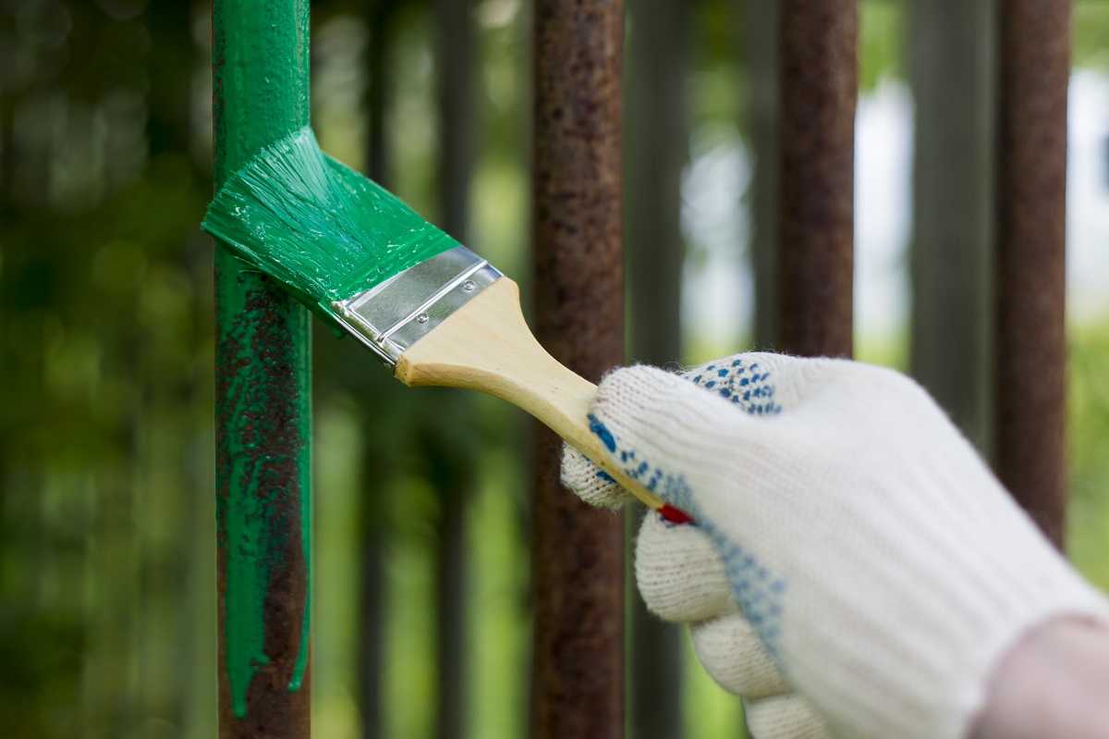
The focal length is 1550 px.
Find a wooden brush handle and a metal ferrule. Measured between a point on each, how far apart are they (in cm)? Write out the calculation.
Wooden brush handle: at (512, 373), depth ≈ 49.2 cm
Metal ferrule: at (414, 301), depth ≈ 50.1 cm
Gap across the image ≈ 3.9 cm
Depth gap = 50.1 - 49.2 = 0.9 cm
Straight-line distance = √(gap across the image² + depth gap²) = √(3.9² + 0.9²) = 4.0 cm
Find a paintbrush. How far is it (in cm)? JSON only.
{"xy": [401, 290], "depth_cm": 50.1}
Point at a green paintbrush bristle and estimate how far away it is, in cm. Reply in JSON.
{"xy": [318, 223], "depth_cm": 50.7}
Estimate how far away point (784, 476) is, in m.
0.424
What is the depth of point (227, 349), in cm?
51.0
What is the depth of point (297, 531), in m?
0.519
